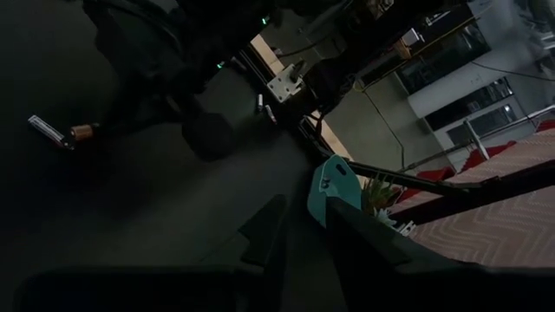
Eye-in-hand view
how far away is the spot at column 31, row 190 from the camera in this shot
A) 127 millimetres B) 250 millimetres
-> B
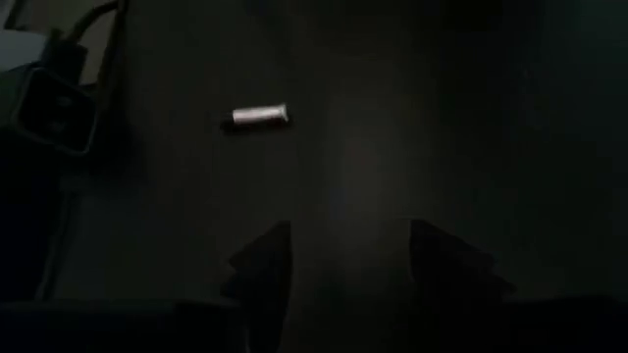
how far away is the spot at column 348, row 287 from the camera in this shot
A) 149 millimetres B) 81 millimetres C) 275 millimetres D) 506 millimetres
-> A
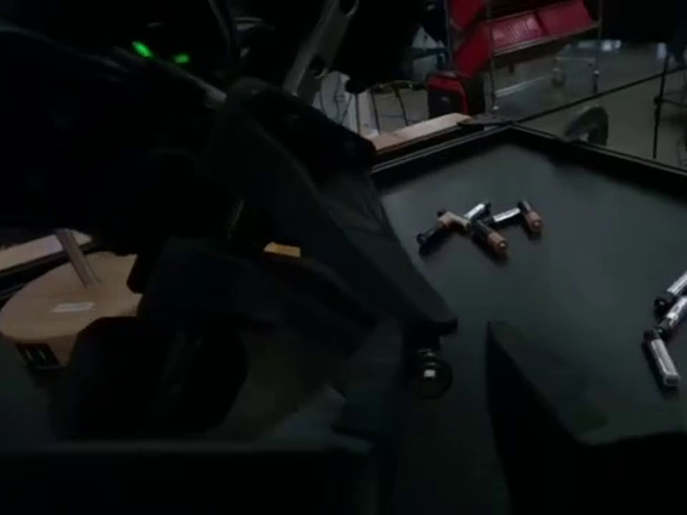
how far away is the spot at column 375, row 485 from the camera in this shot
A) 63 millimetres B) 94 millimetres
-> A
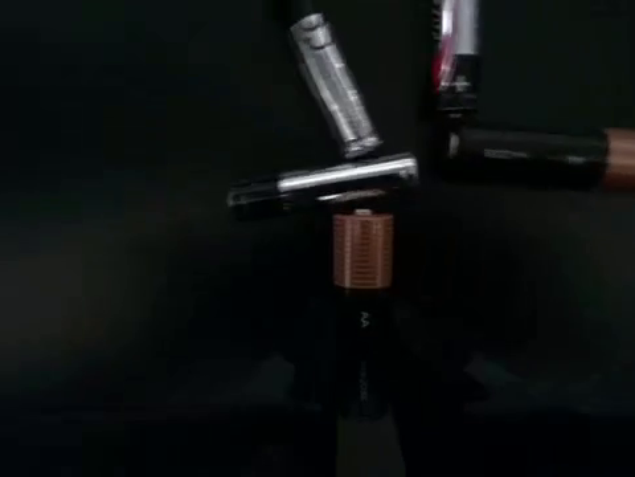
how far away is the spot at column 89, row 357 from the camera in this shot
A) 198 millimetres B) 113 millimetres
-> B
